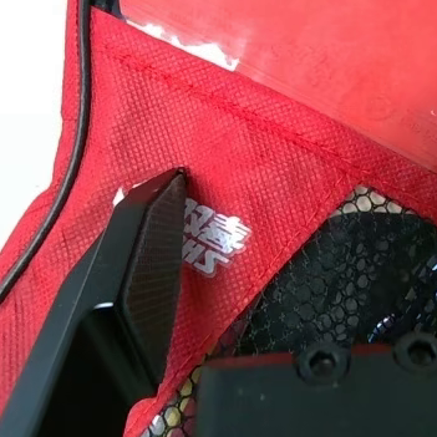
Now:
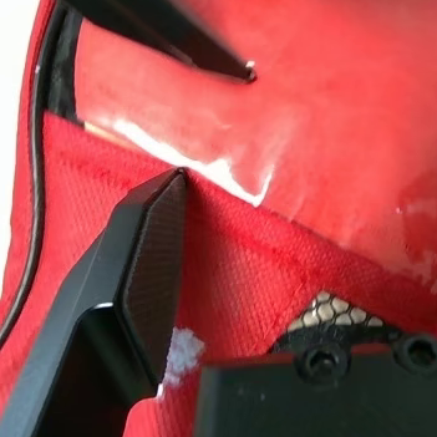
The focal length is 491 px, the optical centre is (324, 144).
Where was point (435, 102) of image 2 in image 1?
out of view
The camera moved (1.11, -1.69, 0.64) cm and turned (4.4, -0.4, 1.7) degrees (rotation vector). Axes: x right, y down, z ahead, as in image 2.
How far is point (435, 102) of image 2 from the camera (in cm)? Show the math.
In image 1: out of view, so can't triangulate
Depth: about 15.0 cm
